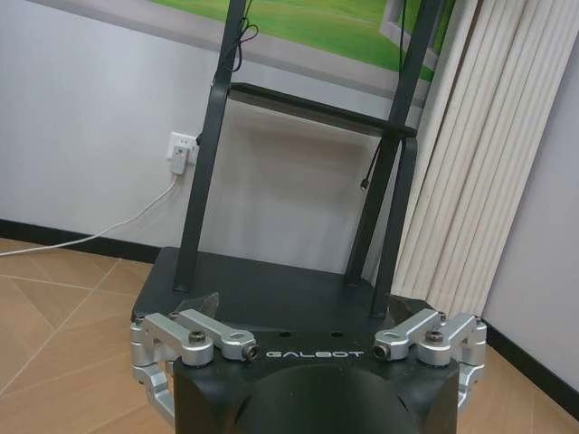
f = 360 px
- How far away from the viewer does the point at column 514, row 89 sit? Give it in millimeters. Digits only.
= 1034
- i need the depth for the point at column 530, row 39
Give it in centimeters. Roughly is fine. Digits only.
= 101
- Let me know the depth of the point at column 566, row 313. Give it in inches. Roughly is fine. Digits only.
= 37
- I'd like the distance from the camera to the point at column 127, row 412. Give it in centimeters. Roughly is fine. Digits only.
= 59
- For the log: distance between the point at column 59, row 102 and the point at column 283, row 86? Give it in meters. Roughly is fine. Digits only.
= 0.66
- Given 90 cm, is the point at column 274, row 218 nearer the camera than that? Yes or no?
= No
